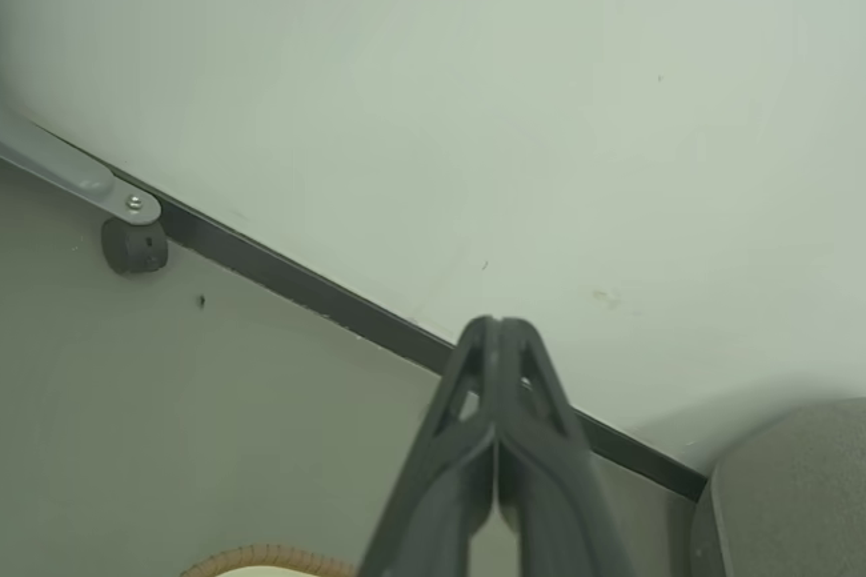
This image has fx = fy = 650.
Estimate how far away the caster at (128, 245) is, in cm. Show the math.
True span ≈ 6.5 cm
Endpoints: (101, 245), (167, 245)
Apparent span = 167 - 101 = 66 px
Distance = focal length × true span / apparent span = 650 × 6.5 / 66 = 64.0 cm
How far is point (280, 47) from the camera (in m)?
0.562
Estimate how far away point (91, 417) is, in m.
0.550
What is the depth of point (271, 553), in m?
0.394
